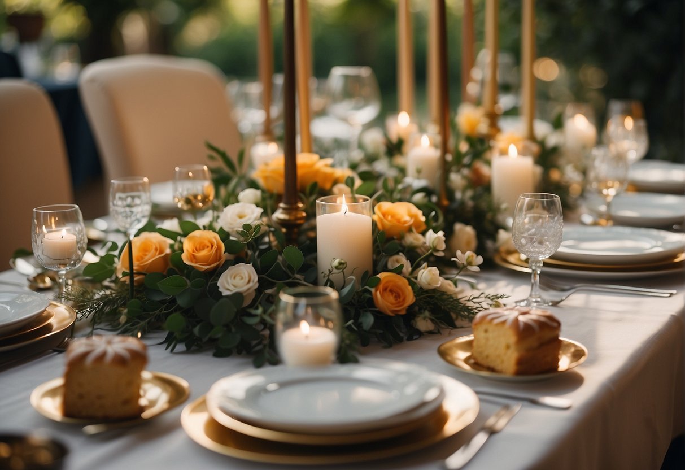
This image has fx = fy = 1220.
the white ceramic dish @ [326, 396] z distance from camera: 4.4ft
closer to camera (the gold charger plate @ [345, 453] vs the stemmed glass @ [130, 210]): the gold charger plate
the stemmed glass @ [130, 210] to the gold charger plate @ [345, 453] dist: 2.5ft
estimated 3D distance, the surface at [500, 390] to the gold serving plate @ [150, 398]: 1.4ft
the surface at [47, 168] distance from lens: 8.5ft
